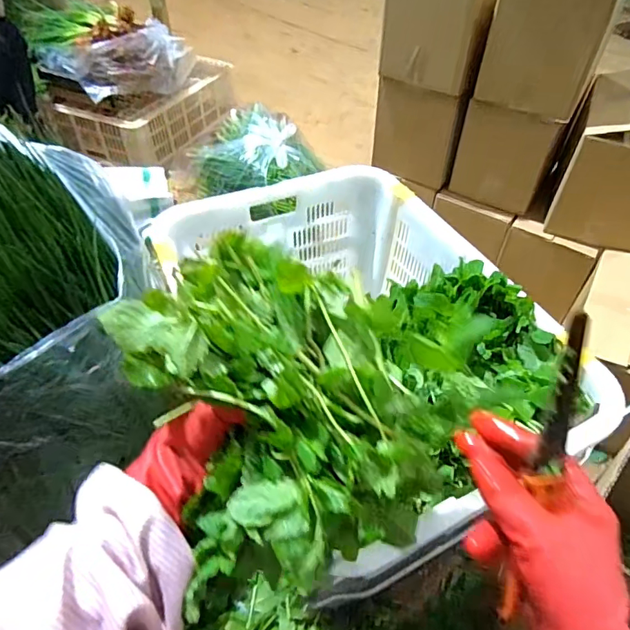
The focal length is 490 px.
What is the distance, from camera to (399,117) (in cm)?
104.7

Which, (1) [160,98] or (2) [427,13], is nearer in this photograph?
(2) [427,13]

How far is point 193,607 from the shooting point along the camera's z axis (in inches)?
13.04

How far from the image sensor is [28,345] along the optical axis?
48.1 cm

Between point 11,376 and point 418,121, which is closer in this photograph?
point 11,376

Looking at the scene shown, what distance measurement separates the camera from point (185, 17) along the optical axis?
229.6 centimetres

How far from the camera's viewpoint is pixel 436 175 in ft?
3.54

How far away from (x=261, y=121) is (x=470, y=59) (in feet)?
1.99

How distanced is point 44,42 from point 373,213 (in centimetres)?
104.7

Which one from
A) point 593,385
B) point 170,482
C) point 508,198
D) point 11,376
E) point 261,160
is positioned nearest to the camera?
point 170,482

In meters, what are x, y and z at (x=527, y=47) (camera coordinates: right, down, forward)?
(0.380, -0.476, 0.847)

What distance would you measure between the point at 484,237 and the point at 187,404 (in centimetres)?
92.2

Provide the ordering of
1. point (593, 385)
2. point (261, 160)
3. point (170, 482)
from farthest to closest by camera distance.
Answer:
point (261, 160)
point (593, 385)
point (170, 482)

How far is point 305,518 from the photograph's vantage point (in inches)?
11.34

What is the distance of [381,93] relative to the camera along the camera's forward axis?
1.03 meters

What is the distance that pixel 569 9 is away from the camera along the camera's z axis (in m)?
0.78

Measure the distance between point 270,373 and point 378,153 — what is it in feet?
3.03

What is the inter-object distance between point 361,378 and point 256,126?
3.735 ft

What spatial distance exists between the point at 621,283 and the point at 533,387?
433 millimetres

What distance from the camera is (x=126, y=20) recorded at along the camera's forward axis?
4.406 ft

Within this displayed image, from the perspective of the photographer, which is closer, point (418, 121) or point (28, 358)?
point (28, 358)

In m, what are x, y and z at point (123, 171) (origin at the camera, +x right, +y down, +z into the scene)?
(-0.462, -0.350, 1.213)

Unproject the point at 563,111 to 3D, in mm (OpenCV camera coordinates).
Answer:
(457, -375, 871)
